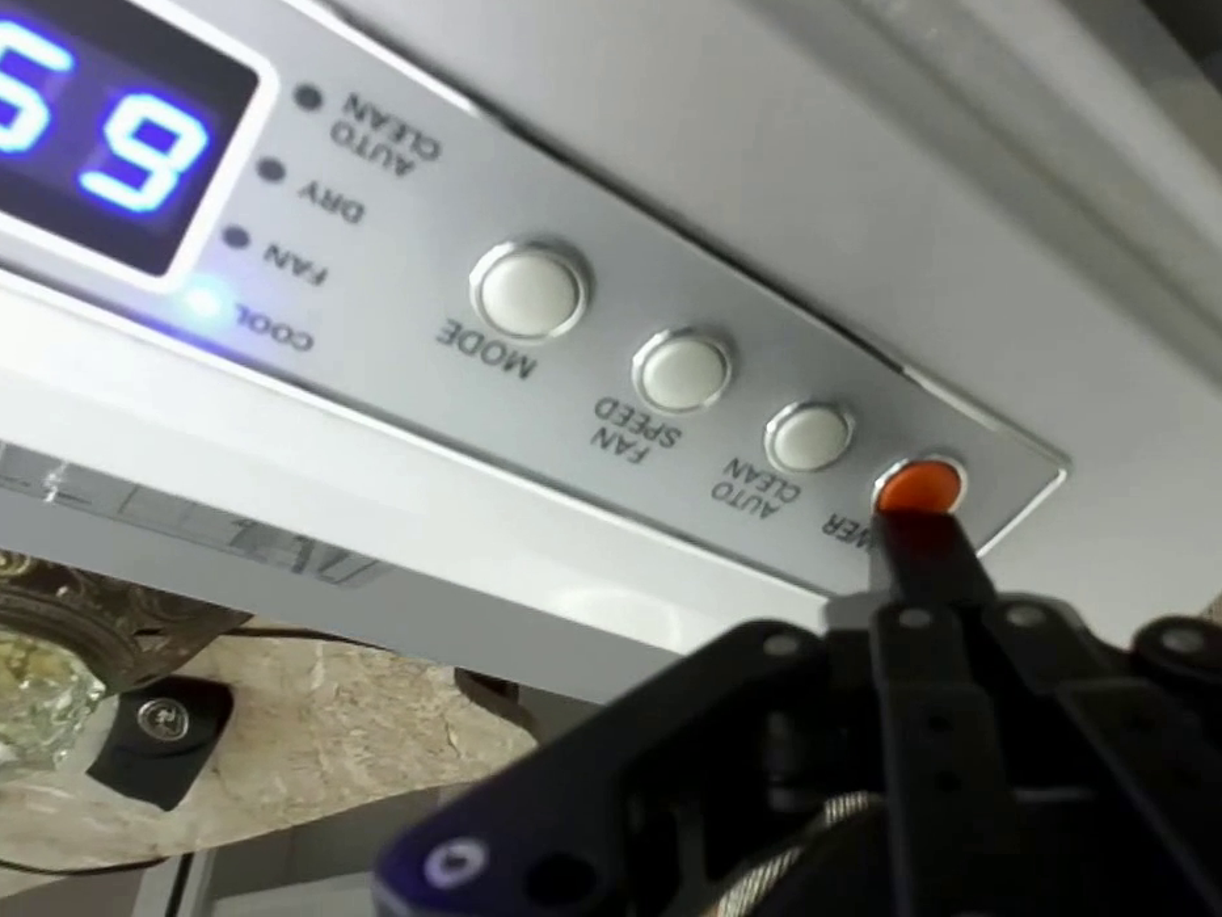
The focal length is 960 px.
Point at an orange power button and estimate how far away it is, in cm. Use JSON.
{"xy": [923, 484], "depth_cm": 16.8}
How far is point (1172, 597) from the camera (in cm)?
20.4
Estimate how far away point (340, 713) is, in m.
0.731
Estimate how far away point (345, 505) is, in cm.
14.9
